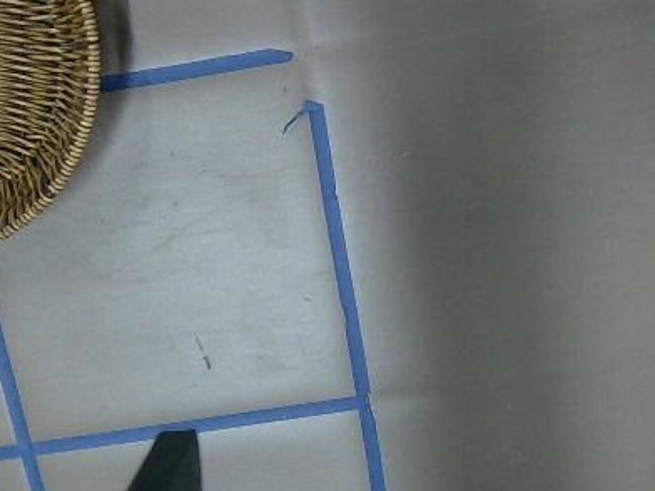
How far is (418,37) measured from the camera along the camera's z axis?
0.468 meters

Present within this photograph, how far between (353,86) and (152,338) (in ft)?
0.706

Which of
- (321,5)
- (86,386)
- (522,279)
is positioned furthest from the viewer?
(86,386)

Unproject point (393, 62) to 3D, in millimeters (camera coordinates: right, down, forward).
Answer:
(41, -113, 473)

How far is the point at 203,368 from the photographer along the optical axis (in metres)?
0.538

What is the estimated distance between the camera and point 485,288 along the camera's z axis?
511 mm

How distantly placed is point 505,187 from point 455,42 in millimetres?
97

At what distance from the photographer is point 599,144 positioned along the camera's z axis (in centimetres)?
48.0

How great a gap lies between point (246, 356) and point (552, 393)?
0.684 feet

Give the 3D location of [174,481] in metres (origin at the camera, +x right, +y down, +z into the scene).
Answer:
(-0.024, 0.038, 0.129)

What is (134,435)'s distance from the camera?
0.555 metres

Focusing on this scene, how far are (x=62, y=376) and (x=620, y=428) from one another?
383mm

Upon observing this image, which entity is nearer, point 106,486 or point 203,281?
point 203,281

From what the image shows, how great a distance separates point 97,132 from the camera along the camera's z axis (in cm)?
49.6

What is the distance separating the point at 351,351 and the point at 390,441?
72 mm

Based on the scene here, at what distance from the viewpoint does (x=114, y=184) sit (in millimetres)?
505

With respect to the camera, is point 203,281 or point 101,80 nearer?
point 101,80

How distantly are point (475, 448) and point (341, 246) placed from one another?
0.171 metres

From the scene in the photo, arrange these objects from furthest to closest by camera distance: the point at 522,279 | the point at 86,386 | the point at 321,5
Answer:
the point at 86,386 > the point at 522,279 > the point at 321,5

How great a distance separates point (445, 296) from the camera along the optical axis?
1.687ft

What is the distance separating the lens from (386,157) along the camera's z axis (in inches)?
19.31

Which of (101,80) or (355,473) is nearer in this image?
(101,80)

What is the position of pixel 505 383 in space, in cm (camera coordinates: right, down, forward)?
(12.1, 9.3, 52.9)
